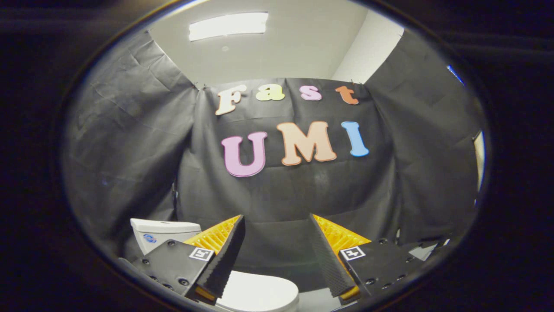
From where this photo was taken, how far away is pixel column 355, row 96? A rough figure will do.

1.06 metres

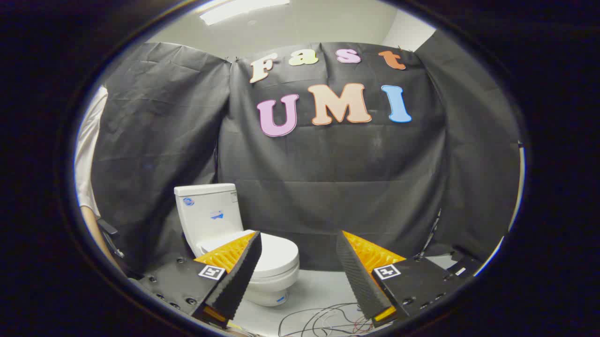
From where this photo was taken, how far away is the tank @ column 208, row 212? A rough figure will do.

0.62 metres

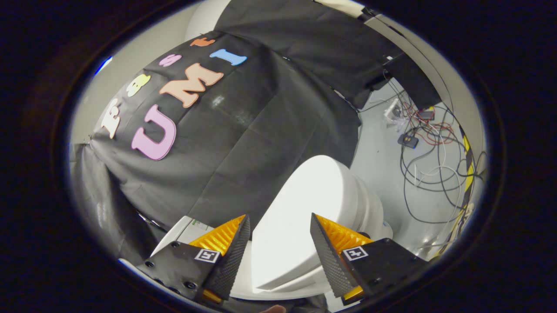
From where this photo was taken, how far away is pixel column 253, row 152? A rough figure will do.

0.72 metres

